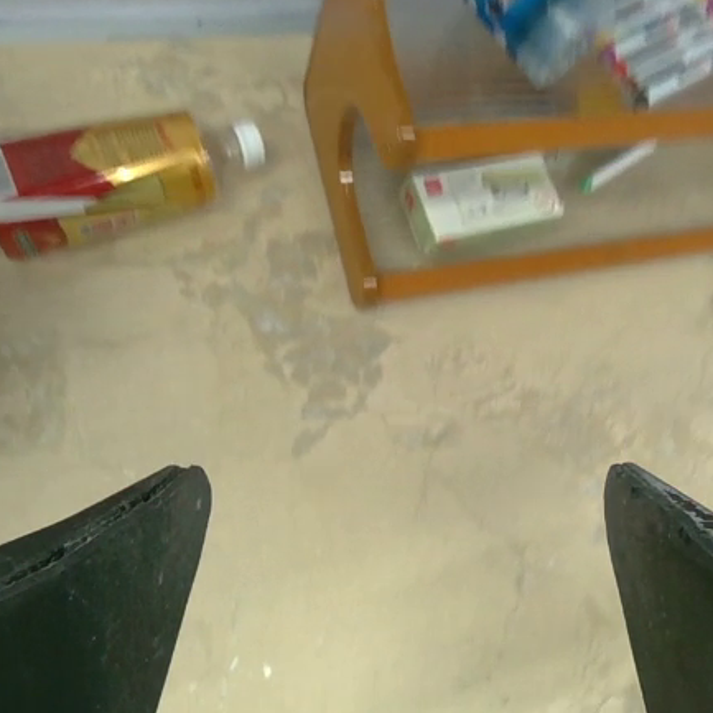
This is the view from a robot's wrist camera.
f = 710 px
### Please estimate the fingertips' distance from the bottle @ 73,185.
38.1 centimetres.

